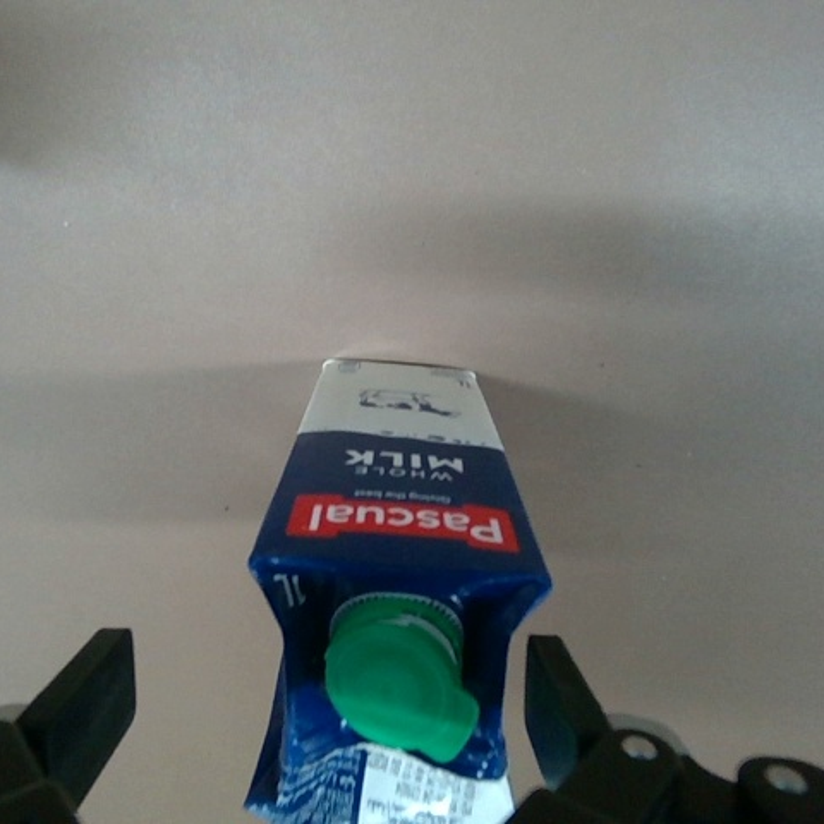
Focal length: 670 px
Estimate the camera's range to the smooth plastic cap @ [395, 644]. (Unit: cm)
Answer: 14.4 centimeters
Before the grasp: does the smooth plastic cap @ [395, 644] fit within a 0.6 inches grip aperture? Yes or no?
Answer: no
